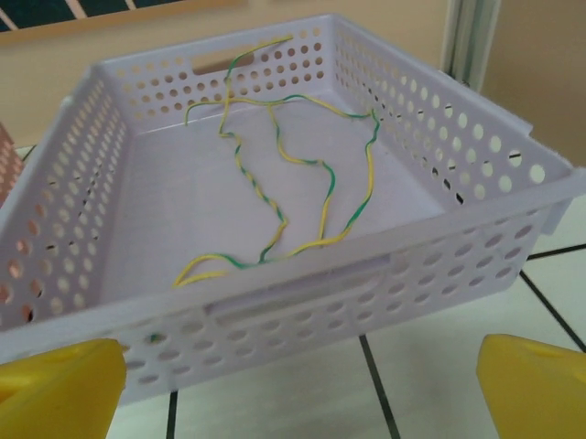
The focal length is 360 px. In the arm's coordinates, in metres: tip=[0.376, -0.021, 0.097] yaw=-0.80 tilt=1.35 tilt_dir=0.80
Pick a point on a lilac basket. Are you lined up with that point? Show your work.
Lilac basket: at (366, 283)
Spot straight below the gripper: below the picture
Gap right in the picture: about 0.024 m
Gap up in the picture: about 0.052 m
Picture right, in the arm's axes = (cos(yaw), sin(yaw)) = (cos(-0.80), sin(-0.80)) = (0.697, -0.717)
Picture up, in the arm's axes = (-sin(yaw), cos(yaw)) = (0.717, 0.697)
Move = gap right * picture right + gap up * picture up = 0.024 * (0.697, -0.717) + 0.052 * (0.717, 0.697) = (0.054, 0.019) m
Goal = tip + move = (0.376, -0.021) + (0.054, 0.019) = (0.430, -0.002) m
Distance to move = sqrt(0.054^2 + 0.019^2) = 0.057 m
Lined up (within 0.02 m)? 0.057 >= 0.02, so no
